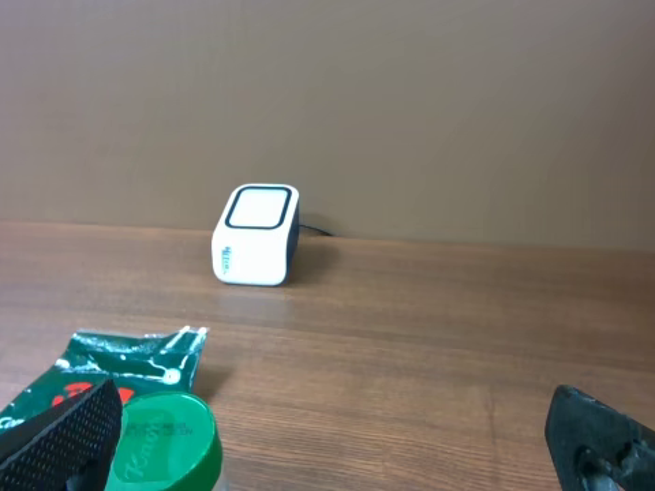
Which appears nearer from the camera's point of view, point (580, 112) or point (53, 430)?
point (53, 430)

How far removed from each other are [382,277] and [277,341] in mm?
168

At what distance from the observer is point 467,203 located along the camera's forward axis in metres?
0.60

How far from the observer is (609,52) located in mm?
491

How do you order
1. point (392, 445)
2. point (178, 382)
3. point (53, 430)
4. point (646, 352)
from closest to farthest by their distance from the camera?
1. point (53, 430)
2. point (392, 445)
3. point (178, 382)
4. point (646, 352)

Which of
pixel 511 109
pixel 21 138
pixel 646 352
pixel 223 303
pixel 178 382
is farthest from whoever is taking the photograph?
pixel 21 138

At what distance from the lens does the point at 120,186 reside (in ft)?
2.25

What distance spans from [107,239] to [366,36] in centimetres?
46.8

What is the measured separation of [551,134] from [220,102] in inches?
16.96

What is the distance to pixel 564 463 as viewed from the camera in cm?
8.7

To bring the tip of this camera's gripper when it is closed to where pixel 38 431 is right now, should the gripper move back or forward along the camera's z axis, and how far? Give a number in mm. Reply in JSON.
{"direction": "back", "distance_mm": 24}

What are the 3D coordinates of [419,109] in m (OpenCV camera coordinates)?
(0.117, -0.172, 0.557)

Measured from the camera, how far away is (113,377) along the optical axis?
362 millimetres

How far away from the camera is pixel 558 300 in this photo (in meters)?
0.48

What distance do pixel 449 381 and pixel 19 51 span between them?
0.71 m

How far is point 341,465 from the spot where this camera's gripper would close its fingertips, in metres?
0.23

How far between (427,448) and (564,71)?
0.45 m

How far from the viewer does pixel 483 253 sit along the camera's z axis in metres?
0.59

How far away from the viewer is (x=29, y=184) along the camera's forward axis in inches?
28.25

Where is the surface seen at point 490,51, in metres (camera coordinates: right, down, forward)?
(0.192, -0.229, 0.514)

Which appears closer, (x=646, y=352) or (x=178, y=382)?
(x=178, y=382)

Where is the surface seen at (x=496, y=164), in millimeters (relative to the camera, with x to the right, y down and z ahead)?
(218, -105, 568)

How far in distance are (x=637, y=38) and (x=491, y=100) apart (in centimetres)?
16.3

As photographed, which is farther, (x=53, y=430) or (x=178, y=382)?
(x=178, y=382)

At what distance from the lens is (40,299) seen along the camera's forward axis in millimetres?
512

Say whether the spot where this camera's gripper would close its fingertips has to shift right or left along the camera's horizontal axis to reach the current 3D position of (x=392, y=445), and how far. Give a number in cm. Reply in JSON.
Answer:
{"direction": "right", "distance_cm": 4.5}

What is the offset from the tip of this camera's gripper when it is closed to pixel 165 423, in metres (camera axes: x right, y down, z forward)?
(-0.064, 0.034, 0.076)
